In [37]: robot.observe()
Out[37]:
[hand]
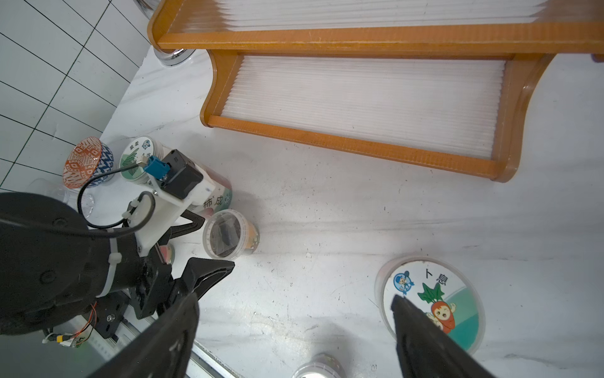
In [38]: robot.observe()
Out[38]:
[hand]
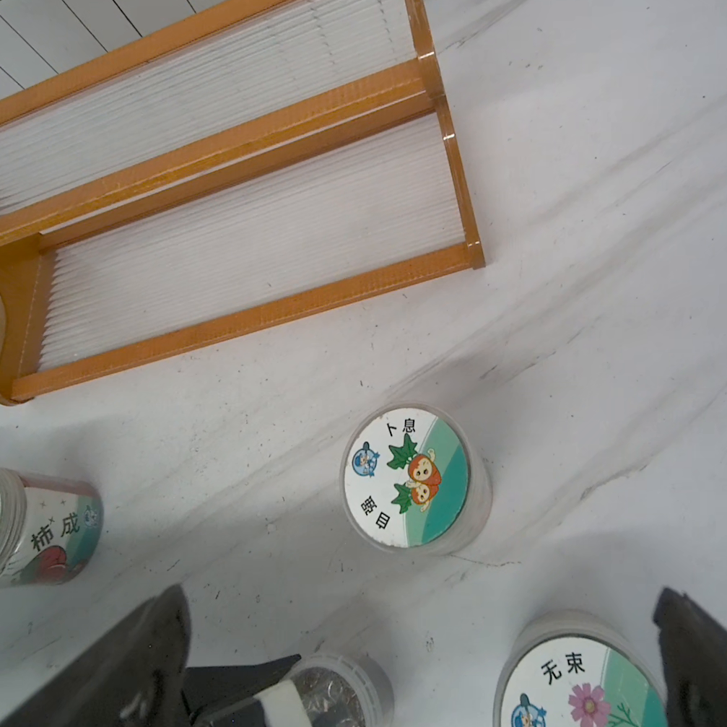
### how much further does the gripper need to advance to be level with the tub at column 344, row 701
0.097 m in the pointing direction.

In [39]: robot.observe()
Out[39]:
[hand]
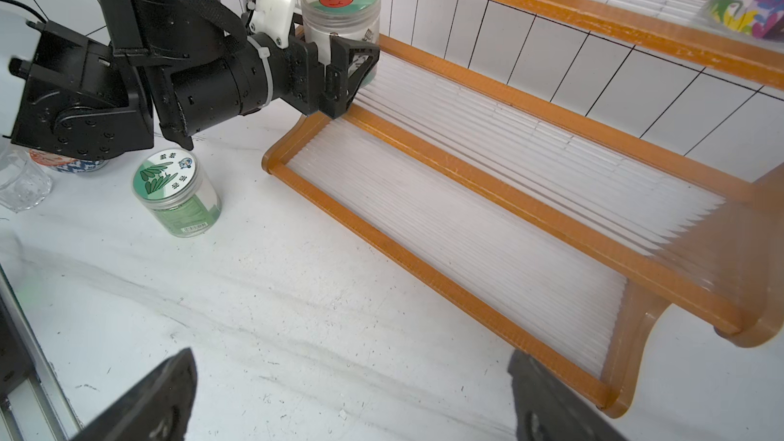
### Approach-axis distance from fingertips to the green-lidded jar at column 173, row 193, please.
Something like 0.285 m.

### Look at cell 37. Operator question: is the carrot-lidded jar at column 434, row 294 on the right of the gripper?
Yes.

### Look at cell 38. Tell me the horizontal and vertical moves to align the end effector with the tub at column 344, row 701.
It needs 0.042 m left and 0.197 m down.

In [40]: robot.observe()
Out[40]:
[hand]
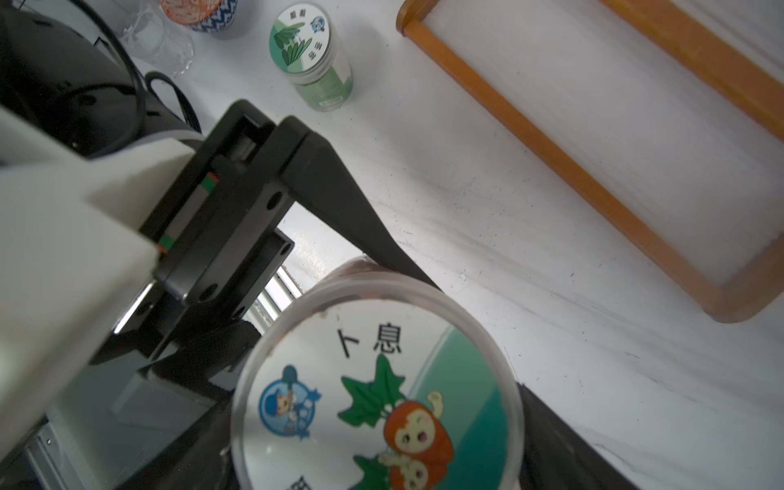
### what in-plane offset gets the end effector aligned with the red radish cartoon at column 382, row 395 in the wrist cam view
The offset is 0.000 m left and 0.024 m up.

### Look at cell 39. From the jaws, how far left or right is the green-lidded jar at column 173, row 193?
Maybe 0.216 m left.

